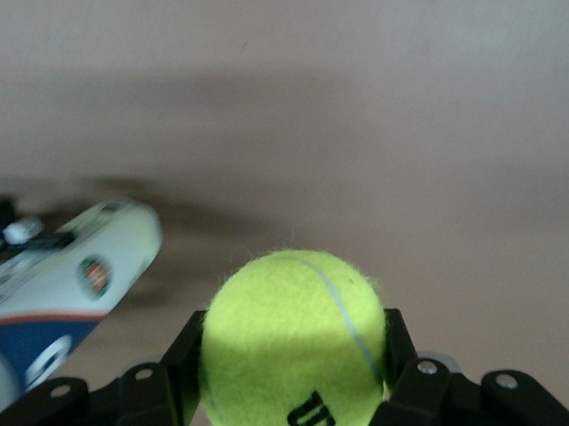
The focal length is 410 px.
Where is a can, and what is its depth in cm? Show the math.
Location: (61, 291)
Opposite edges: (20, 252), (83, 339)
Span in the image = √((83 - 20)² + (339 - 252)²) = 107 px
Physical span ≈ 7.4 cm
Distance = focal length × physical span / span in the image = 410 × 7.4 / 107 = 28.4 cm
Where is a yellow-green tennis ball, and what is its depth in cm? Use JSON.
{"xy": [295, 339], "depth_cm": 11.7}
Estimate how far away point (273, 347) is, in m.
0.12
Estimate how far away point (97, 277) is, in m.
0.29
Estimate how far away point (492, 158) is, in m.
0.37
